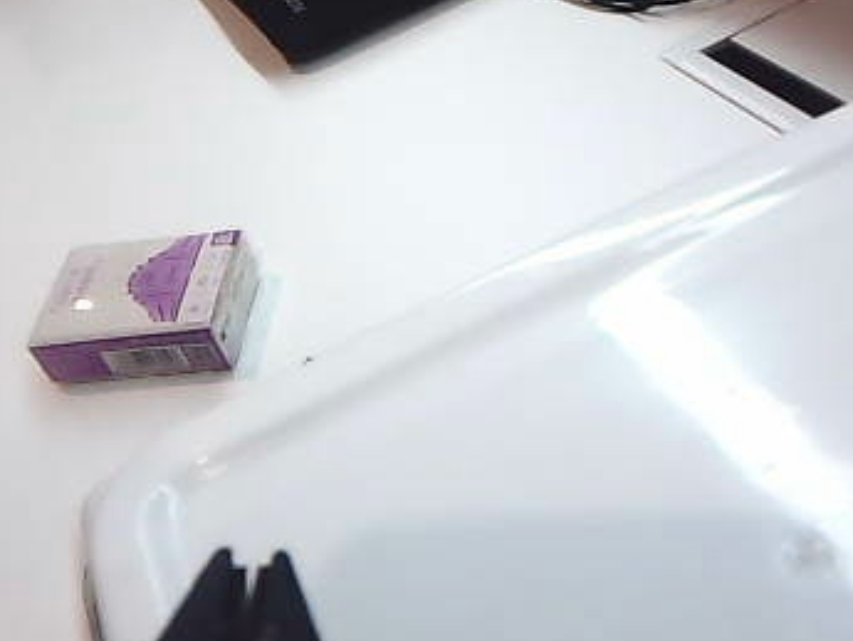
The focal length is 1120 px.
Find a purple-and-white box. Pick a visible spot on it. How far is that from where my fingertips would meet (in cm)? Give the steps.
Where the fingertips would meet: pixel (254, 598), depth ~ 9.6 cm
Purple-and-white box: pixel (134, 310), depth ~ 41.7 cm
Forward = object depth - fingertip depth = 41.7 - 9.6 = 32.1 cm
Right of the fingertips ~ -7.5 cm
Down from the fingertips ~ 1.9 cm
Straight-line distance = sqrt(forward**2 + right**2 + down**2) = sqrt(32.1**2 + (-7.5)**2 + 1.9**2) = 33.0 cm
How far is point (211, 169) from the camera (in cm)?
53.5
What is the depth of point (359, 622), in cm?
14.7
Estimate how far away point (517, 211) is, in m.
0.453
